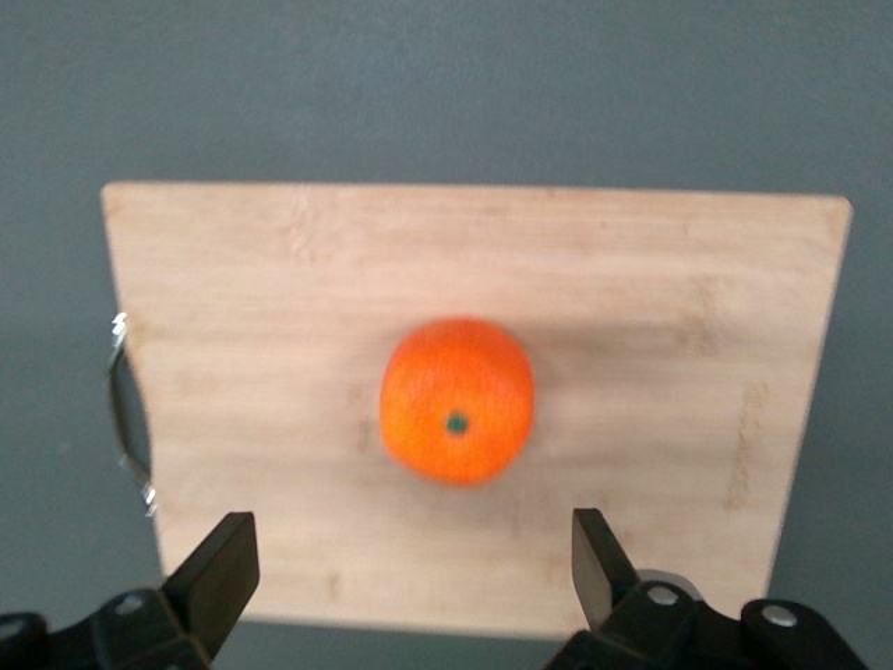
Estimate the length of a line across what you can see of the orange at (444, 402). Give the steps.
Actual span ~ 6.2 cm
Edge pixels: (380, 402), (535, 402)
Span in pixels = 535 - 380 = 155 px
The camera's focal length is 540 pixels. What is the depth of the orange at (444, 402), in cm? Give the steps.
Distance = focal length * actual span / span in pixels = 540 * 6.2 / 155 = 21.6 cm
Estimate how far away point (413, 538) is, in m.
0.286
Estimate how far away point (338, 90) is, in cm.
23.8
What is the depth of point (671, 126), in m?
0.235
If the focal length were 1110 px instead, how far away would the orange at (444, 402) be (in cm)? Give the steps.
Distance = focal length * actual span / span in pixels = 1110 * 6.2 / 155 = 44.4 cm
